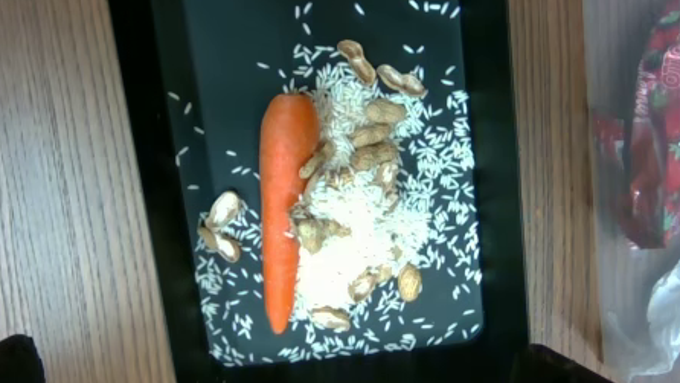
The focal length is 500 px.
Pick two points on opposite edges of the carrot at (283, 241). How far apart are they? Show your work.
True size ≈ 13.5 cm
Edge pixels: (279, 333), (291, 95)
Size in pixels = √((291 − 279)² + (333 − 95)²) = 238 px
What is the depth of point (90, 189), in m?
0.294
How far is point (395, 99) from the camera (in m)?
0.273
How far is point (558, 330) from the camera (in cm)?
29.3
